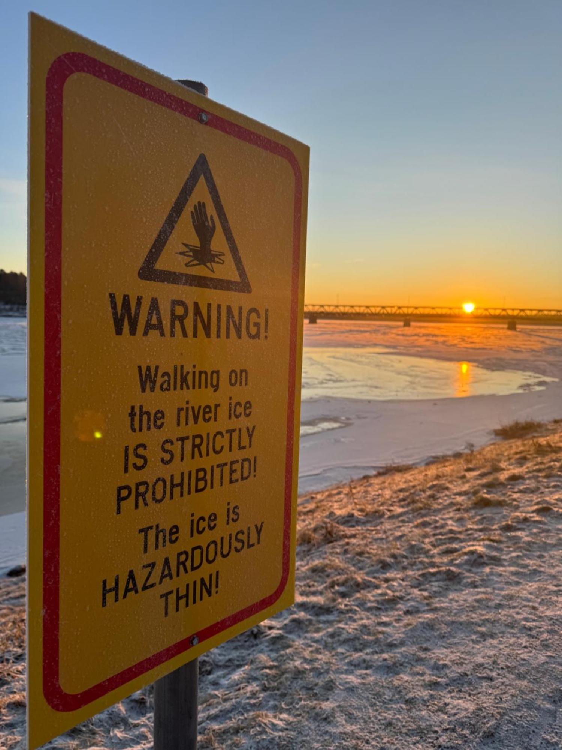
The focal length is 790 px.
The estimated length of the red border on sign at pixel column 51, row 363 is 54.4 cm.
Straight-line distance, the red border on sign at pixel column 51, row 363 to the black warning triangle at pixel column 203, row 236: 21.1 cm.
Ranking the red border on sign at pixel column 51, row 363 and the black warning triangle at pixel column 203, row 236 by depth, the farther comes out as the black warning triangle.
